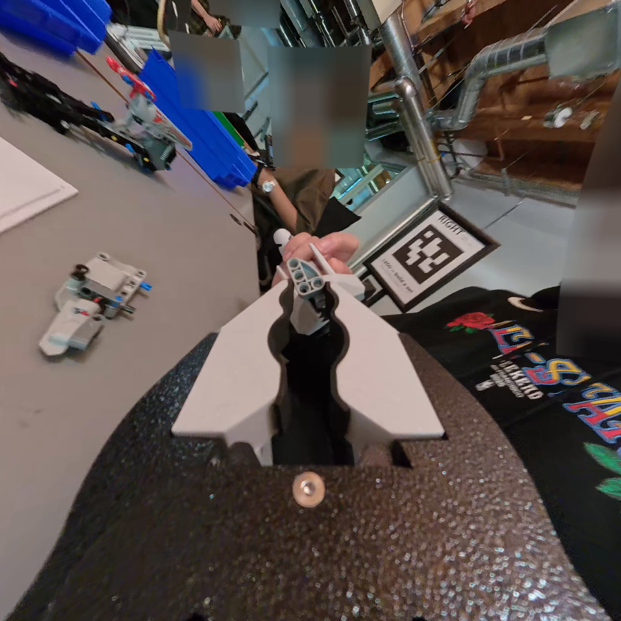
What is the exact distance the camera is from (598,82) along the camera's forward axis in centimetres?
215.3

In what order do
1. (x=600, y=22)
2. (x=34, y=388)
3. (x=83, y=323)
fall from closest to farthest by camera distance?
1. (x=34, y=388)
2. (x=83, y=323)
3. (x=600, y=22)

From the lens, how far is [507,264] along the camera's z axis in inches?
107.29

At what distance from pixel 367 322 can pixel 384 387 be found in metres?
0.03

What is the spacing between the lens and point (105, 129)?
30.4cm

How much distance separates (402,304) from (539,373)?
55.2cm

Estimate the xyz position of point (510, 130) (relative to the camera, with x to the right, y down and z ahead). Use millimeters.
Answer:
(2145, -1930, 2789)

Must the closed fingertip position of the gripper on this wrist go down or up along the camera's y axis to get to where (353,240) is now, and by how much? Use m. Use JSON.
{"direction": "up", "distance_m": 0.056}

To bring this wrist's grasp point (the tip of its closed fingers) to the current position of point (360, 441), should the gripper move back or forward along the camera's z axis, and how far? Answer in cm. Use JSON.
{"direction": "back", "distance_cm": 8.1}

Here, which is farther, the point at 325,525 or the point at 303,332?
the point at 303,332

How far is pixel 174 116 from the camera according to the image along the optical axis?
64.2 cm

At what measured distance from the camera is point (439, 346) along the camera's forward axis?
33.1 cm

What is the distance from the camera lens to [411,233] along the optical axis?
2.807 feet

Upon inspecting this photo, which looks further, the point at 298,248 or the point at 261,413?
the point at 298,248

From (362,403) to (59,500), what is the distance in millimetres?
134

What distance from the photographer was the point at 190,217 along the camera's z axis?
0.41m

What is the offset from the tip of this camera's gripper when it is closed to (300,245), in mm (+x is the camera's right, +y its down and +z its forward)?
(-10, -50, 104)

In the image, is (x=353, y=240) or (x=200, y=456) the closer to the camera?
(x=200, y=456)

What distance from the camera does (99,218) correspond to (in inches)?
9.31

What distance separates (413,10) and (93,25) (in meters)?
4.29

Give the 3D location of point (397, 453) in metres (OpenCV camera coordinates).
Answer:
(0.021, 0.034, 0.062)

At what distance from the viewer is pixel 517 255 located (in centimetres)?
272.3

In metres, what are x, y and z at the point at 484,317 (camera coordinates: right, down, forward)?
(0.231, 0.009, 0.346)

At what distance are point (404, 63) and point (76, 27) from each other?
376.5 centimetres

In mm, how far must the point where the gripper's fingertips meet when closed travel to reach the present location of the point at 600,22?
2484

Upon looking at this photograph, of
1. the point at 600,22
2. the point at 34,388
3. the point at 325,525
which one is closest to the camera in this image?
the point at 325,525

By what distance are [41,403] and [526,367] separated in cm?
38.3
